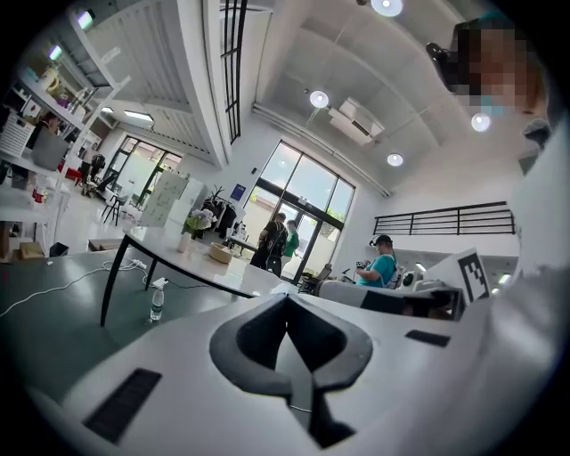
Q1. How much distance lies between pixel (317,187) and pixel (361,162), point to point? In m, please. Number only.
A1. 2.23

Q2. As seen in the photo, which lies farther from the camera: the wooden bowl or pixel (362,115)?
A2. pixel (362,115)

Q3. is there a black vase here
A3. nope

Q4. Check whether the camera can see a long white table.
A4. yep

Q5. How much distance separates the camera from pixel (346,123)? In m, please. Number only.
A5. 3.40

